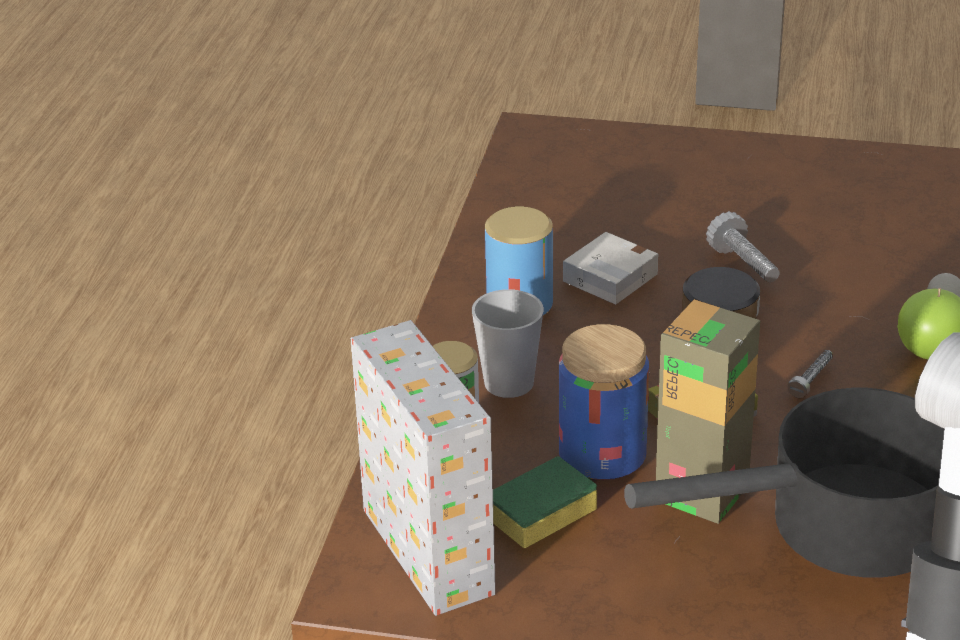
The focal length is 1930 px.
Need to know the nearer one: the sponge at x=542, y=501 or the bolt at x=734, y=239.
the sponge
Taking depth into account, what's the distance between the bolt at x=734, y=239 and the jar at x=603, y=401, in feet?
1.4 feet
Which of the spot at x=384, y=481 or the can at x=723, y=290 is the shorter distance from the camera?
the spot at x=384, y=481
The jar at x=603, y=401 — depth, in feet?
6.1 feet
